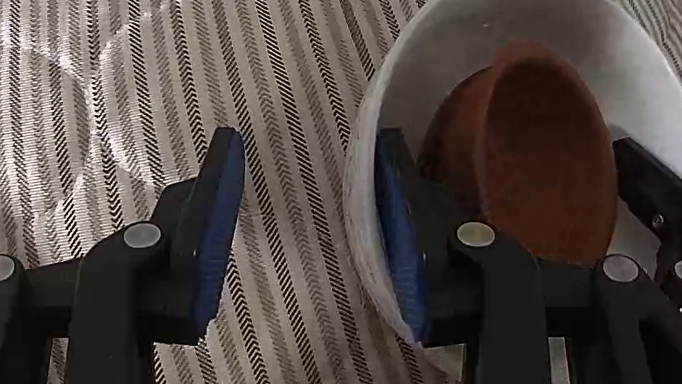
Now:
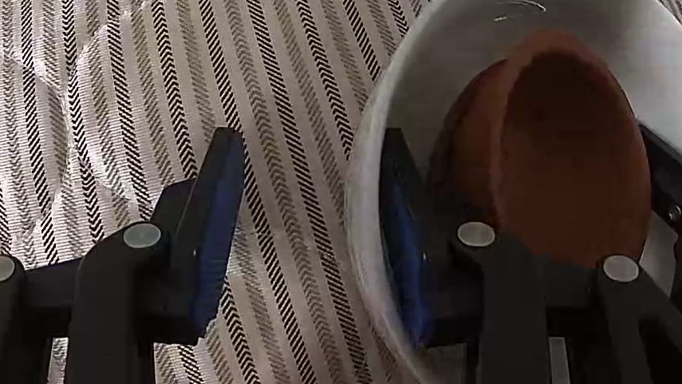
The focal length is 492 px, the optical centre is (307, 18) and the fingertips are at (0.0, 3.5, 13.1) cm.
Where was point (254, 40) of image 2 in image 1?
[263, 42]
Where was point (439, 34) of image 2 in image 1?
[427, 42]
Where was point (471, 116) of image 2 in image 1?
[456, 120]
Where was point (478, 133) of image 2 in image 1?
[464, 136]
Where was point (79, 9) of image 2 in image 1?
[102, 10]
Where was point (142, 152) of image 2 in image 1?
[159, 140]
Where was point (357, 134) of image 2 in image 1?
[353, 132]
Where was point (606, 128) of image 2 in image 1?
[580, 134]
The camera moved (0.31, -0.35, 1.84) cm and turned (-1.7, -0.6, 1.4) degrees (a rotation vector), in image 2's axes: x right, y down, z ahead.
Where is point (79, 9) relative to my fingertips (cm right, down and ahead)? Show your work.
In image 1: (102, 10)
Lens distortion: too large to triangulate
Estimated depth: about 15.5 cm
Right of the camera: about -7.8 cm
Down from the camera: about -0.3 cm
Offset = (right, down, depth) - fingertips = (-7.8, -0.3, 15.5) - (0.0, 3.5, 13.1) = (-7.8, -3.8, 2.4) cm
Between the fingers? no
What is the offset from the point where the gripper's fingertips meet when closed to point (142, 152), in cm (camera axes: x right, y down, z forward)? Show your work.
In image 1: (159, 140)
Lens distortion: too large to triangulate
Estimated depth: about 13.8 cm
Right of the camera: about -5.0 cm
Down from the camera: about 4.0 cm
Offset = (right, down, depth) - fingertips = (-5.0, 4.0, 13.8) - (0.0, 3.5, 13.1) = (-5.0, 0.5, 0.7) cm
Between the fingers? maybe
